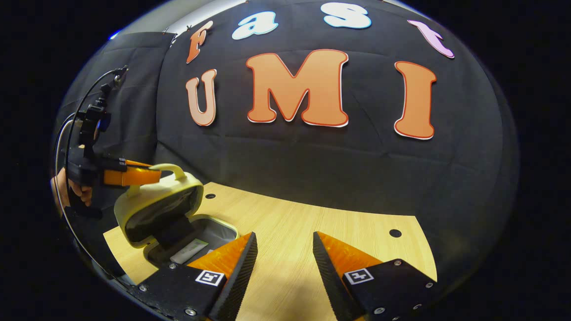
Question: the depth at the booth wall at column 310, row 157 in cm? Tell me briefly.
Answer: About 58.6cm from the camera.

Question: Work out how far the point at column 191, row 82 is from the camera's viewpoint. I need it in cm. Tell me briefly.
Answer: Estimated at 66.4cm.

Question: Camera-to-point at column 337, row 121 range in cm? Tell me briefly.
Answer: 49.5cm from the camera.

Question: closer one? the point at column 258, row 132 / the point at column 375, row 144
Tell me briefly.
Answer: I'd say the point at column 375, row 144.

